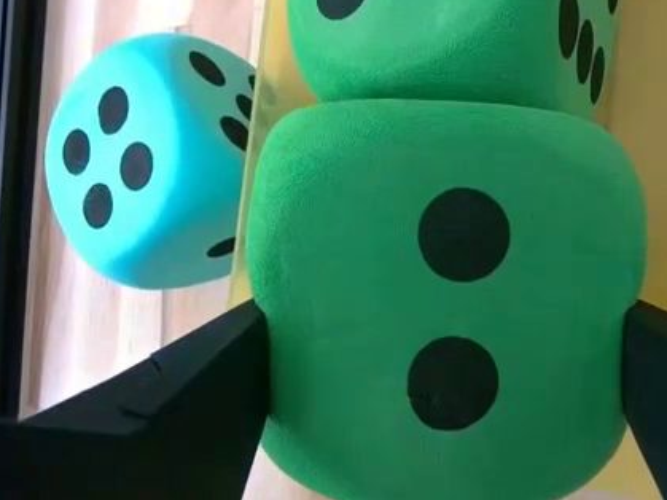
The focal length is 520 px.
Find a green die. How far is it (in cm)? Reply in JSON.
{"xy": [444, 239], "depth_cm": 9.0}
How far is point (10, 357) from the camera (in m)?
0.341
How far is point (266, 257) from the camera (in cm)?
9.1
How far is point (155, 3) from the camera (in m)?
0.297
